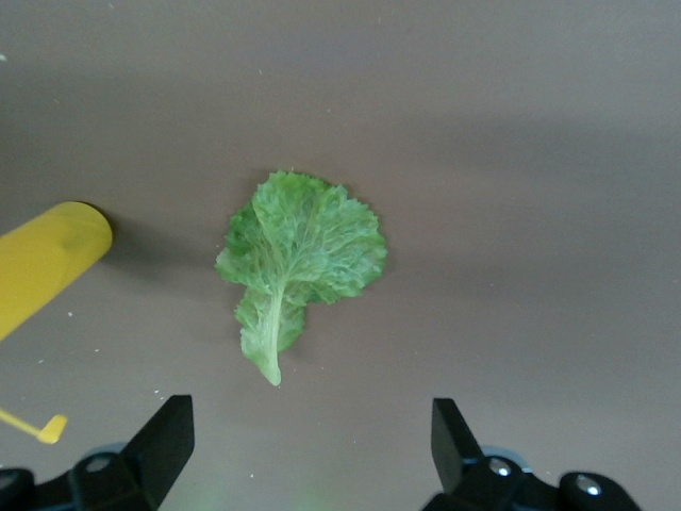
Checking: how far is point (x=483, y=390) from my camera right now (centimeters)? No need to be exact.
about 38 cm
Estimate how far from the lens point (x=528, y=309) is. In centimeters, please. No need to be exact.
about 33 cm
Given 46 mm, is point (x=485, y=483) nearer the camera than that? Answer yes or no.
no
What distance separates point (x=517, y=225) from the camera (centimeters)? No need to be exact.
about 30 cm
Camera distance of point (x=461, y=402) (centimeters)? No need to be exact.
about 39 cm
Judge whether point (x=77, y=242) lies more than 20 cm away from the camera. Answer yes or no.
yes
